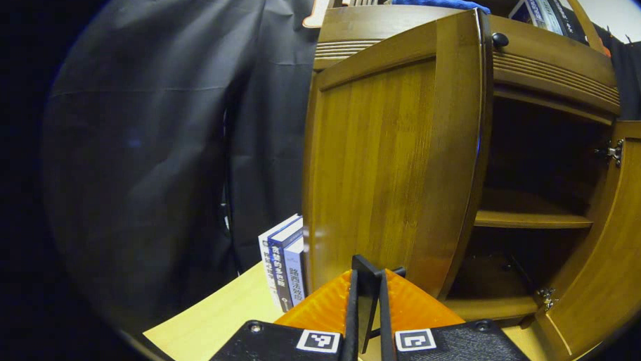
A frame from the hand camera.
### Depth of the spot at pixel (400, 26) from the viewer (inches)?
approx. 5.1 in

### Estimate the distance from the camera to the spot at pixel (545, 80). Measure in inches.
approx. 3.6 in

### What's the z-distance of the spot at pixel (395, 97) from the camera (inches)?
approx. 4.5 in

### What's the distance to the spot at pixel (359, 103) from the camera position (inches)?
approx. 5.5 in

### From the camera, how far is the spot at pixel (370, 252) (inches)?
approx. 5.6 in

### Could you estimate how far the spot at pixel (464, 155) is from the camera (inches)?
approx. 3.2 in

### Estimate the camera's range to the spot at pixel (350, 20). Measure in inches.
approx. 5.7 in

